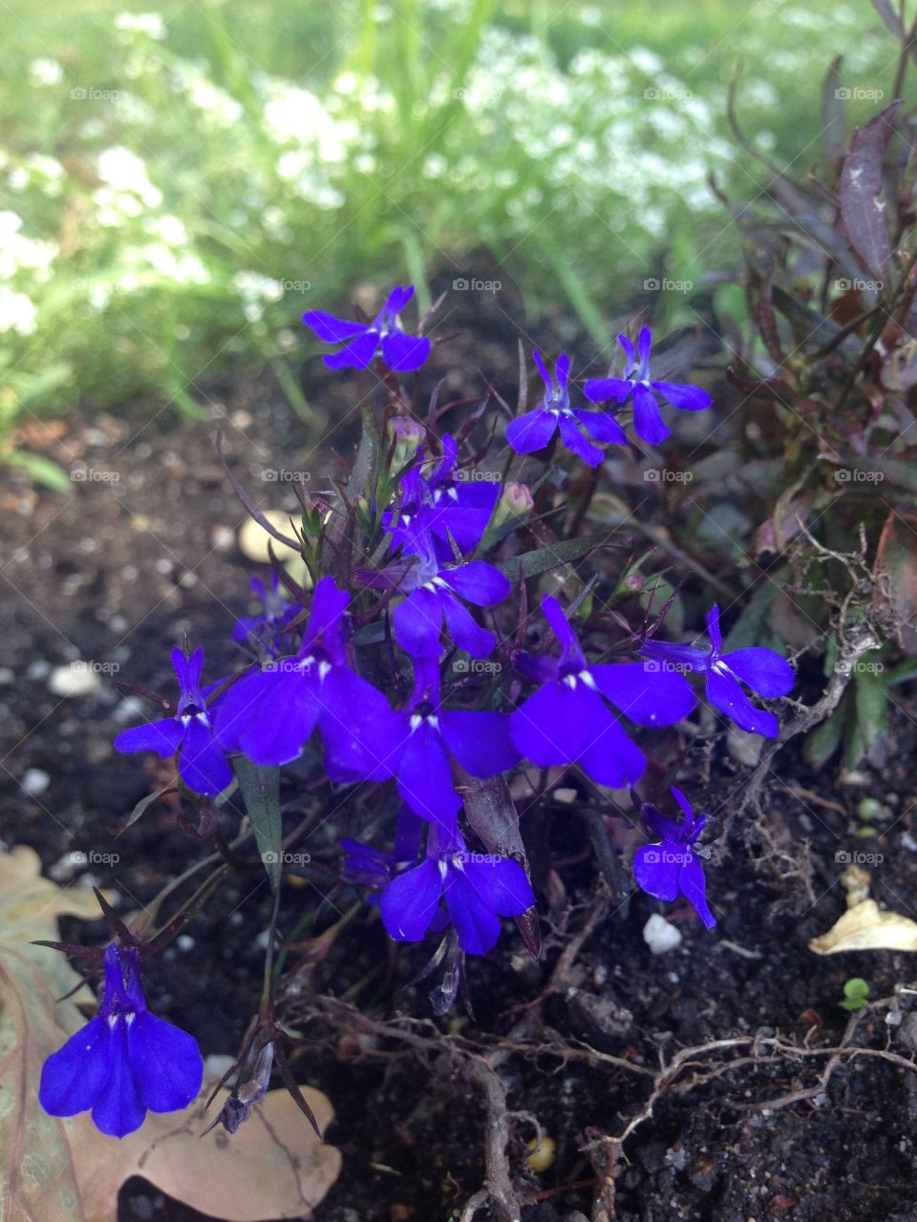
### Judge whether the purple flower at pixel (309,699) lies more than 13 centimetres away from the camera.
Yes.

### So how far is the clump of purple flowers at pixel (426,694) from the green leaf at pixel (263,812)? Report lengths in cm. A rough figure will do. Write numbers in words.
Three centimetres.

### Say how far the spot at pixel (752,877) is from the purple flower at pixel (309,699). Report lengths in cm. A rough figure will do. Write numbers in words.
Eight centimetres.

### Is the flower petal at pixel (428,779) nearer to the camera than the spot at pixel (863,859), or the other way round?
The flower petal at pixel (428,779).

